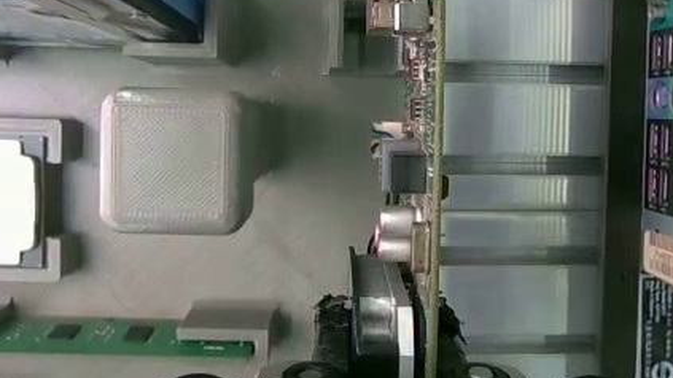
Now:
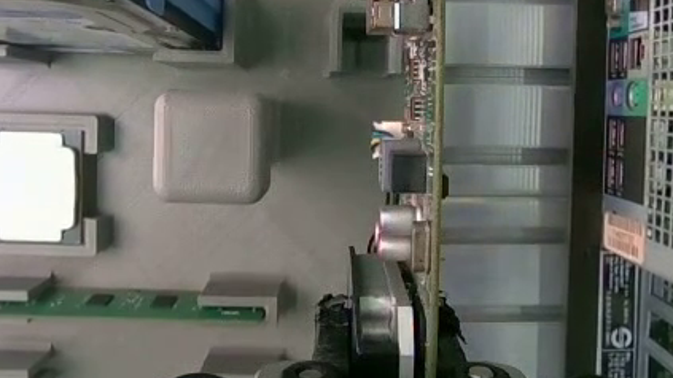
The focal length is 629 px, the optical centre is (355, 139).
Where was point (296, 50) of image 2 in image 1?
[291, 44]
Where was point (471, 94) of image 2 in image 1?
[488, 94]
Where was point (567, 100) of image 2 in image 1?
[600, 102]
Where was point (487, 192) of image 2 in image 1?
[506, 207]
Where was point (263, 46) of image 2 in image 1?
[253, 40]
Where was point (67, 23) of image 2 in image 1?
[6, 5]
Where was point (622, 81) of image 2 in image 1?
[667, 80]
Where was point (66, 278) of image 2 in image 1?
[26, 306]
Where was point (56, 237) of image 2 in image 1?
[14, 259]
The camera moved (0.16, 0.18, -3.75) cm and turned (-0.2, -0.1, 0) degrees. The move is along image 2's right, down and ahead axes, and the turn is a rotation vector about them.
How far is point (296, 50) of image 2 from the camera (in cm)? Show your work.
Same point in image 1: (291, 44)
Lens distortion: small
Without the rotation = (291, 44) rotated by (0.2, 0.1, 0) degrees = (292, 42)
Shift in y = 42 - 50 = -8 px, too small to triangulate
Depth by eye ≈ 29.8 cm
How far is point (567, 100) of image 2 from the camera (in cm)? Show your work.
Same point in image 1: (600, 102)
Lens distortion: small
Without the rotation = (600, 102) rotated by (0.2, 0.1, 0) degrees = (601, 100)
Shift in x = 601 - 567 = 34 px
Pixels from centre = 601 - 355 = 246 px
Depth = (focal length · move right - pixels from centre · move ahead) / shift = (629 · 0.16 - 246 · (-3.75)) / 34 = (100.64 - (-922.5)) / 34 = 1023.14 / 34 = 30.1 cm
